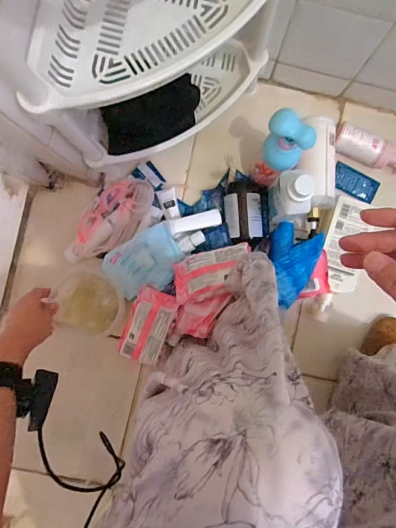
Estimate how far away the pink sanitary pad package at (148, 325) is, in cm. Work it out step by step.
Edge pixels: (161, 291), (135, 361)
True size ≈ 14.3 cm
Size in the image = √((161 - 135)² + (361 - 291)²) = 75 px
Focal length ≈ 340 px
Distance = focal length × true size / size in the image = 340 × 14.3 / 75 = 64.8 cm
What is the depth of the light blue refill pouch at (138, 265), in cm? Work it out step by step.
Edge pixels: (114, 285), (177, 243)
True size ≈ 14.3 cm
Size in the image = √((177 - 114)² + (285 - 243)²) = 76 px
Distance = focal length × true size / size in the image = 340 × 14.3 / 76 = 64.0 cm
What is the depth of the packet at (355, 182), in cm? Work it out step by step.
Edge pixels: (335, 166), (379, 187)
True size ≈ 10.5 cm
Size in the image = √((379 - 335)² + (187 - 166)²) = 49 px
Distance = focal length × true size / size in the image = 340 × 10.5 / 49 = 72.9 cm
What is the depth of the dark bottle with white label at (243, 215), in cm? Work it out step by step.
Edge pixels: (242, 180), (244, 242)
True size ≈ 12.4 cm
Size in the image = √((244 - 242)² + (242 - 180)²) = 62 px
Distance = focal length × true size / size in the image = 340 × 12.4 / 62 = 68.0 cm
